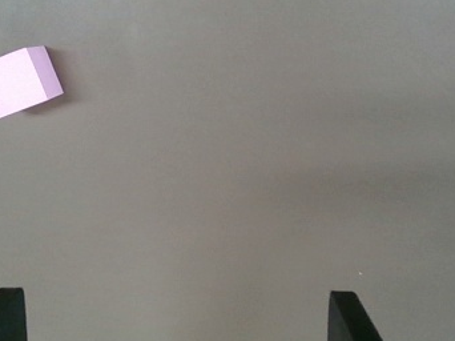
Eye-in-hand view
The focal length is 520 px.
gripper pushed 75 centimeters where it points... still short of the pink cube seen at (20, 79)? Answer yes or no. -> no
am i left of the pink cube seen at (20, 79)
Answer yes or no. -> no
What up/down adjustment of the end effector, in its own frame, centers it on the pink cube seen at (20, 79)? Roughly is fine. -> In the tool frame, the pink cube seen at (20, 79)'s up/down displacement from the approach line is 8 centimeters up.
